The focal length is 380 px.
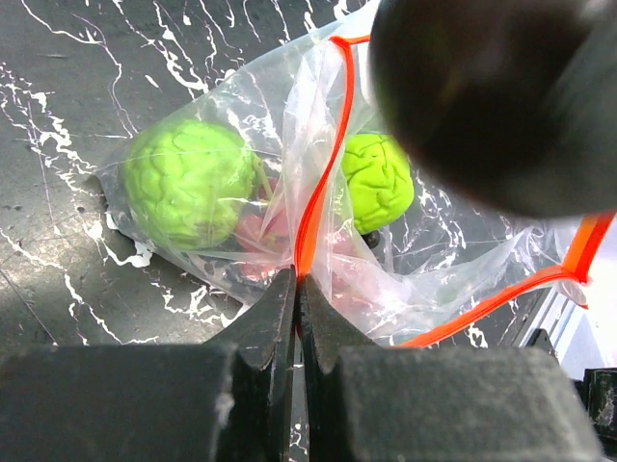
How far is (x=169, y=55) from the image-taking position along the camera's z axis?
26.1 centimetres

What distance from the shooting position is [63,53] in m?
0.223

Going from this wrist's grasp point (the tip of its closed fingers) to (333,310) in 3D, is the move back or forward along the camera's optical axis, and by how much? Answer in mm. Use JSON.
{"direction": "back", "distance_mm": 47}

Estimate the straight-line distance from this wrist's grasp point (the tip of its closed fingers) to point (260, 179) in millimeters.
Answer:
72

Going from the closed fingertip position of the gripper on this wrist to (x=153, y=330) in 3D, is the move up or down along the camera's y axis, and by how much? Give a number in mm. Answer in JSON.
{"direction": "down", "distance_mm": 41}

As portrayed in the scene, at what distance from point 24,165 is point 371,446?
24.2 centimetres

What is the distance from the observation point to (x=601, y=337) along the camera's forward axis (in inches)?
25.54

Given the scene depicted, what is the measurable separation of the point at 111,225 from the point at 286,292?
15.6 centimetres

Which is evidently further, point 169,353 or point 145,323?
point 145,323

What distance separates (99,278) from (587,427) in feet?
0.775

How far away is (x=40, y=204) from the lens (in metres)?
0.207

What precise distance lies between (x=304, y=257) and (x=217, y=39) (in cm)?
22.3

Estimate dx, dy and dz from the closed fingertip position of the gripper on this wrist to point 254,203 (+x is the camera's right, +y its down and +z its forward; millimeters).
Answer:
(-23, -35, 48)

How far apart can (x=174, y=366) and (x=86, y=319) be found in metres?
0.215

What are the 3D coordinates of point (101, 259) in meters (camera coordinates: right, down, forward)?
(-0.118, 0.015, 0.221)

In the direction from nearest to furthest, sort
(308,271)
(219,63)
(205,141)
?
(308,271) < (205,141) < (219,63)

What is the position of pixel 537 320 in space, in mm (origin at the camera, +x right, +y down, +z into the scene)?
(334, 123, 530)

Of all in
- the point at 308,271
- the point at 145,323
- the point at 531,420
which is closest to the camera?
the point at 531,420

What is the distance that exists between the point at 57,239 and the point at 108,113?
8.4 centimetres

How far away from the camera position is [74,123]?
222 millimetres

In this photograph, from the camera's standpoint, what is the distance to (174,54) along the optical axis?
0.866 feet

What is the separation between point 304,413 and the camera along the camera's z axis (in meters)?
0.286

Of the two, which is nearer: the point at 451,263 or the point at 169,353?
the point at 169,353

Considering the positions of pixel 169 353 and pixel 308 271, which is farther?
pixel 308 271

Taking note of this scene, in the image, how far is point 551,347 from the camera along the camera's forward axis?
0.530 metres

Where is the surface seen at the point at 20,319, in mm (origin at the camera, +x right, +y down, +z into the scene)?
(-147, 45, 195)

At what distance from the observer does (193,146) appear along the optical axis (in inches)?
7.70
